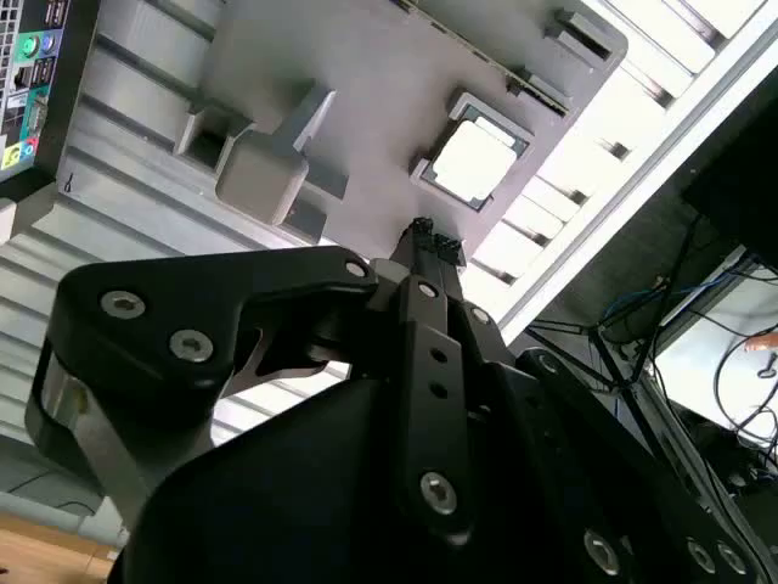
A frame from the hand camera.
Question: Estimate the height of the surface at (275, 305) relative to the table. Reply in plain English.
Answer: Relative to the table, the height of the surface at (275, 305) is 24.8 centimetres.

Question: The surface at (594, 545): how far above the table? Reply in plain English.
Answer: Relative to the table, the height of the surface at (594, 545) is 29.0 centimetres.

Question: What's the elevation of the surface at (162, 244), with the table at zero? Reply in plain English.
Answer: Measured up from the table, the surface at (162, 244) is at 0.0 centimetres.

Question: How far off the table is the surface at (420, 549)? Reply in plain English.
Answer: The surface at (420, 549) is 29.5 centimetres above the table.

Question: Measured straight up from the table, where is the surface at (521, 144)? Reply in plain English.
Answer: Relative to the table, the height of the surface at (521, 144) is 1.9 centimetres.

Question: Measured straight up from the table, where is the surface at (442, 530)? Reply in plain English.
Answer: Relative to the table, the height of the surface at (442, 530) is 29.3 centimetres.

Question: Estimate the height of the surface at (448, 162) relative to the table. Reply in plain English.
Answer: Relative to the table, the height of the surface at (448, 162) is 2.2 centimetres.

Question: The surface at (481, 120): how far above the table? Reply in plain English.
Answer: The surface at (481, 120) is 1.9 centimetres above the table.

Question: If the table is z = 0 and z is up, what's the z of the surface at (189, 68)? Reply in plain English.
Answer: The surface at (189, 68) is 0.0 centimetres above the table.

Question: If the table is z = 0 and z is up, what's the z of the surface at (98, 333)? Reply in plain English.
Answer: Measured up from the table, the surface at (98, 333) is at 27.4 centimetres.

